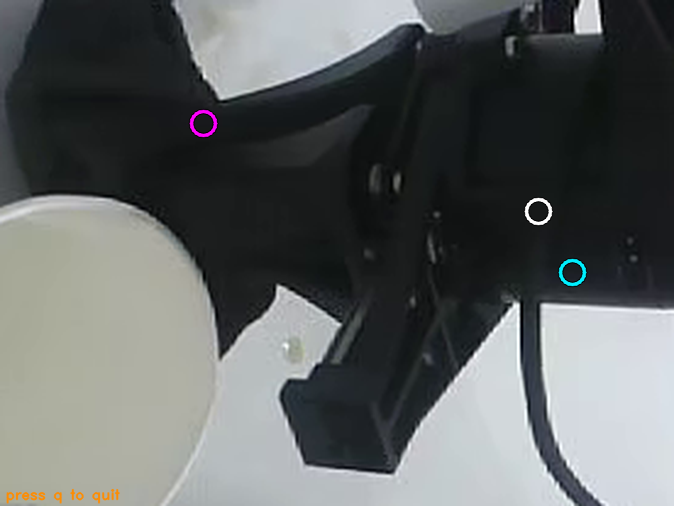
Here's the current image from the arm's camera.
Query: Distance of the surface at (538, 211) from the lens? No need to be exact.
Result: 23 centimetres
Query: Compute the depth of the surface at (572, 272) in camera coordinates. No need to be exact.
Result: 23 centimetres
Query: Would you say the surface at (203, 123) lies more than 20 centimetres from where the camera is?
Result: yes
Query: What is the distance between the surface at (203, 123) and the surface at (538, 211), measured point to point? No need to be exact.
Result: 8 centimetres
